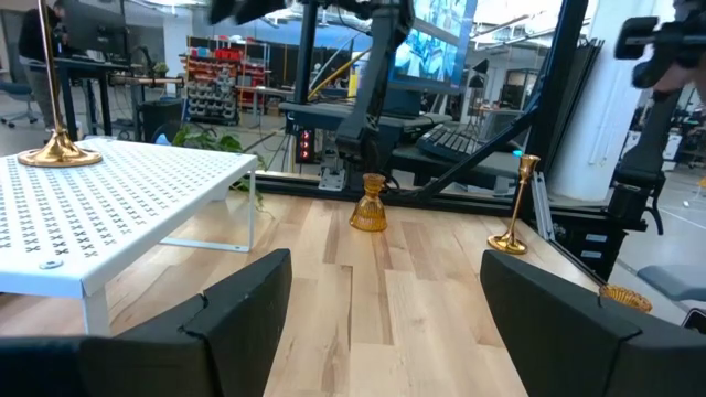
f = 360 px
[request] Estimate how far from the lens the spot at pixel (193, 22) is. Give it in centimeters. Digits only.
[reply] 326.5
[request] How far away does the spot at pixel (167, 153) sit from the point where this was shot in centimeters? Digits only.
[reply] 44.0
[request] How far does the spot at pixel (252, 229) lie from the point of view of this shot in centimeters? Digits only.
[reply] 53.0
[request] What's the depth of the spot at pixel (387, 364) in this frame in centimeters? Digits only.
[reply] 35.0
[request] Verify: the spot at pixel (335, 242) has smaller depth from the camera than the spot at pixel (286, 257).
[reply] no
